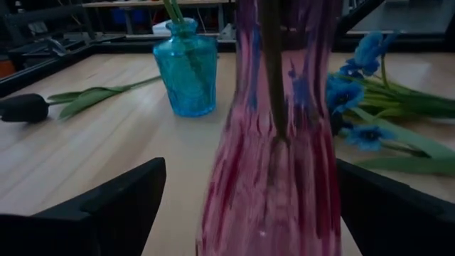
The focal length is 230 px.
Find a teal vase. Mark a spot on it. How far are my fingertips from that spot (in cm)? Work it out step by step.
Where the fingertips would meet: pixel (250, 170), depth ≈ 11.0 cm
Teal vase: pixel (185, 53), depth ≈ 23.1 cm
Ahead = object depth - fingertip depth = 23.1 - 11.0 = 12.1 cm
Right of the fingertips ≈ -5.3 cm
Down from the fingertips ≈ -9.6 cm
Distance = sqrt(ahead^2 + right^2 + down^2) = sqrt(12.1^2 + (-5.3)^2 + (-9.6)^2) = 16.3 cm
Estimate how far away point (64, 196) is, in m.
0.179
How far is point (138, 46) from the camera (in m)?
0.504
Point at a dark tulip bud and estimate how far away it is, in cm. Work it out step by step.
Position in the image: (24, 107)
Opposite edges: (24, 94), (24, 121)
Size in the image = 121 - 94 = 27 px
Actual size ≈ 3.1 cm
Depth = focal length * actual size / size in the image = 230 * 3.1 / 27 = 26.4 cm
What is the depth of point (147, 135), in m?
0.243
